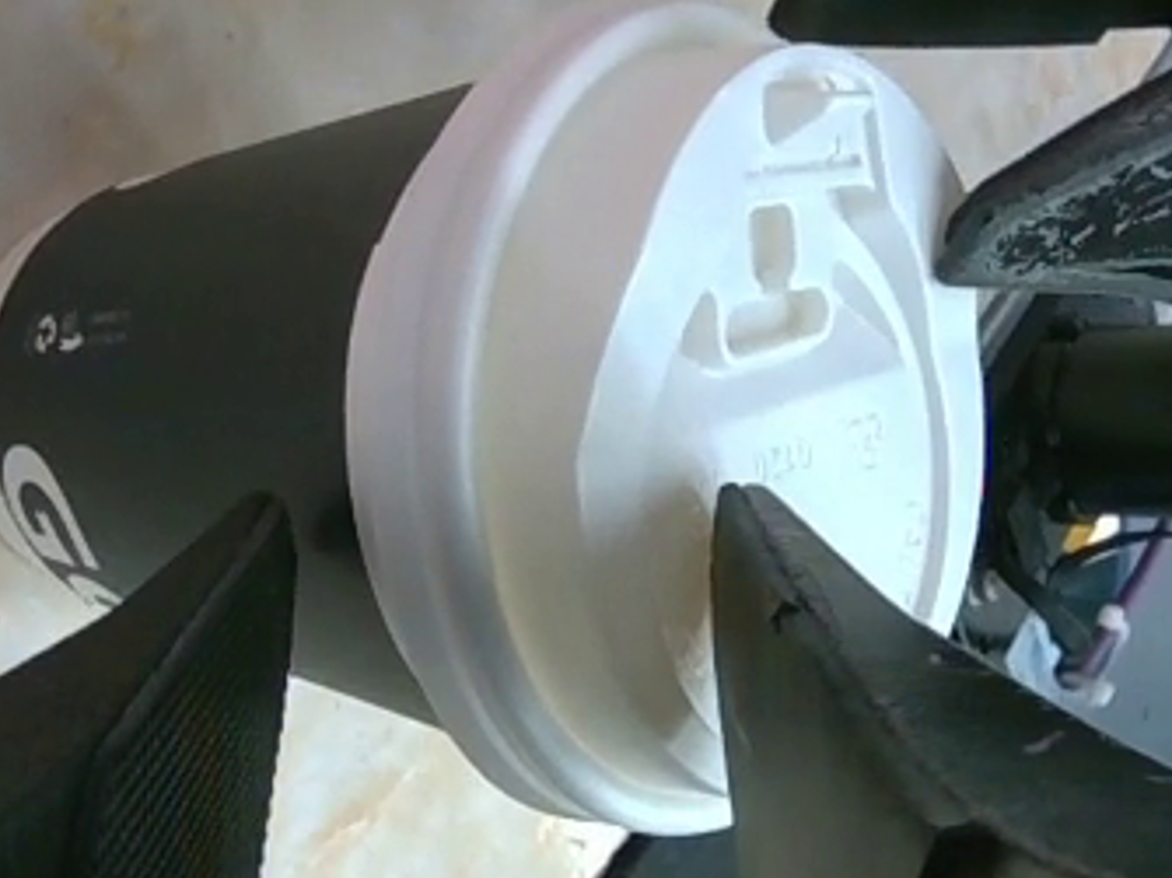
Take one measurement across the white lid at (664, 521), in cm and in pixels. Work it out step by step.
Real size ≈ 8.2 cm
Endpoints: (664, 8), (664, 830)
Apparent size = 830 − 8 = 822 px
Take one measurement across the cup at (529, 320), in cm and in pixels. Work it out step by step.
Real size ≈ 7.8 cm
Endpoints: (358, 693), (674, 7)
Apparent size = √((674 − 358)² + (693 − 7)²) = 755 px
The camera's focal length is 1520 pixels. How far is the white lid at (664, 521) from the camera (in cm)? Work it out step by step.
Depth = focal length × real size ÷ apparent size = 1520 × 8.2 ÷ 822 = 15.2 cm
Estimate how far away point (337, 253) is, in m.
0.156
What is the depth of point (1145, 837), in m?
0.066
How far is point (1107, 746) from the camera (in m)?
0.085
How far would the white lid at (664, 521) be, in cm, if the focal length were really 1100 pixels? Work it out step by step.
Depth = focal length × real size ÷ apparent size = 1100 × 8.2 ÷ 822 = 11.0 cm
